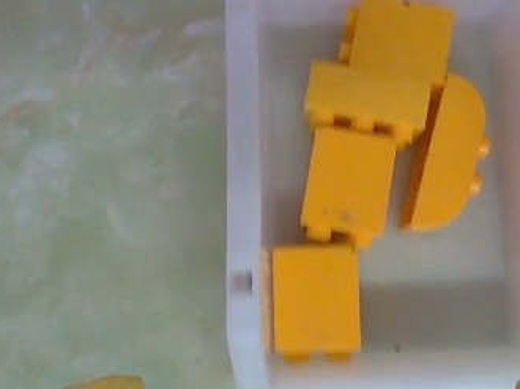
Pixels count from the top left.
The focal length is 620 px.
Camera's-eye view: which sideways move, right or left, would risk hitting the orange-yellow plastic brick seen at <445, 180>? Answer in JSON. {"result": "right"}
If the aim is to nudge the yellow brick seen at <315, 277> so it ends up further from the orange-yellow plastic brick seen at <445, 180>, should the gripper contact the yellow brick seen at <315, 277> on its right or left side from the camera's perspective? Answer in JSON. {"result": "right"}
With y growing downward, would a filter keeping objects whose y is smaller than the y of the orange-yellow plastic brick seen at <445, 180> keep the yellow brick seen at <315, 277>? Answer in JSON. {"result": "no"}
